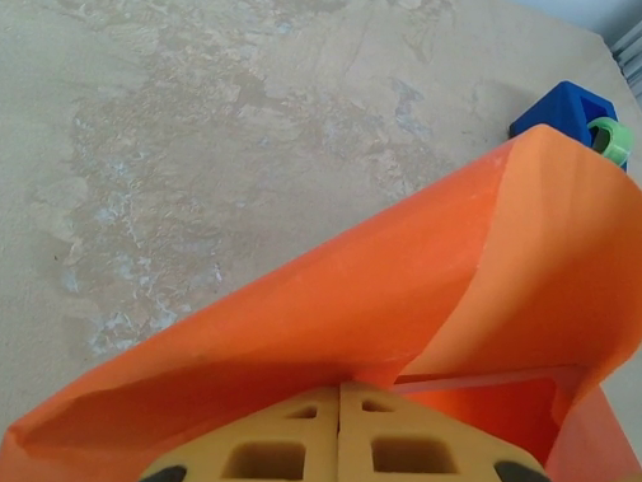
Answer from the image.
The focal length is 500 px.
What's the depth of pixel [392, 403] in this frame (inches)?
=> Its depth is about 3.2in.
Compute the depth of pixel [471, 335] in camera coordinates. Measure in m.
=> Maybe 0.102m.
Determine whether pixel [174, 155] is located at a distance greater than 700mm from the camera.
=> No
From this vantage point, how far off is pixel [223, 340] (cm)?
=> Looks like 8.2cm.
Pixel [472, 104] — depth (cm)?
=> Somewhere near 44.4cm.
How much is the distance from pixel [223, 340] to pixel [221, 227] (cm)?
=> Looks like 20.6cm.
